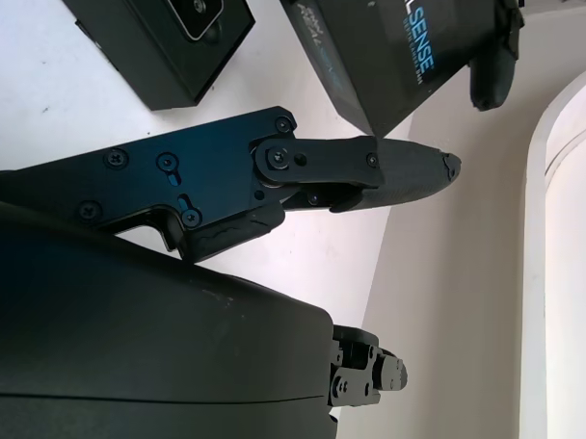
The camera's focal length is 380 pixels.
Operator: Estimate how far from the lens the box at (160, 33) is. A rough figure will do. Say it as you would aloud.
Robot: seven inches
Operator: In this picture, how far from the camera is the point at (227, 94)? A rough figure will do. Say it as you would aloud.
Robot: twelve inches
